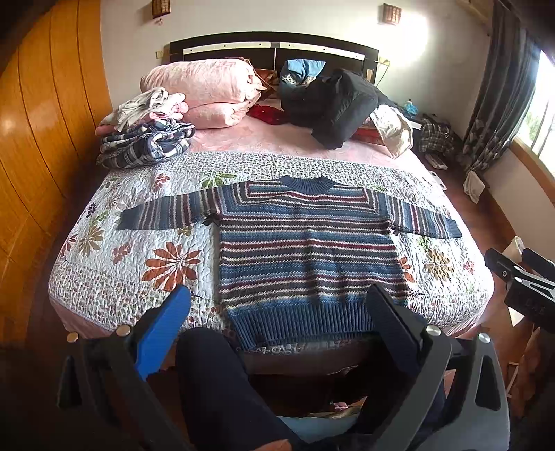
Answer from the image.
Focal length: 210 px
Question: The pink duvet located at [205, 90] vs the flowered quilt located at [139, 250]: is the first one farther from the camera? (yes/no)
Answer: yes

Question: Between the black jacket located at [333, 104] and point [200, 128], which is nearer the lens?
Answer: Should be the black jacket located at [333, 104].

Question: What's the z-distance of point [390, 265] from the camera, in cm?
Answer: Looks like 53 cm.

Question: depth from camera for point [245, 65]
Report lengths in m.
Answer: Roughly 0.82 m.

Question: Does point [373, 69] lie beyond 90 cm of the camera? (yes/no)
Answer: yes

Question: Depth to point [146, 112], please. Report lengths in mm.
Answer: Maybe 667 mm.

